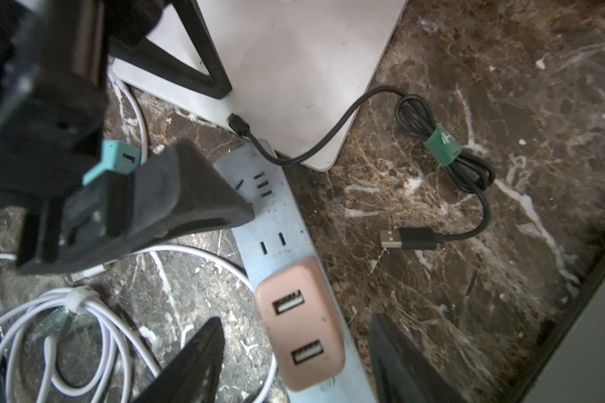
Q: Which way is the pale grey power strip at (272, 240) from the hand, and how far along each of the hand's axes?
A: To get to the pale grey power strip at (272, 240): 0.6 inches to the left, 0.1 inches up and 2.1 inches forward.
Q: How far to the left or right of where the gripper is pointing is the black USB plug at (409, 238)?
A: 2.8 inches to the right, more or less.
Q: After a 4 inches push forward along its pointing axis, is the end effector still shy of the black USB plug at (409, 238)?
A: nope
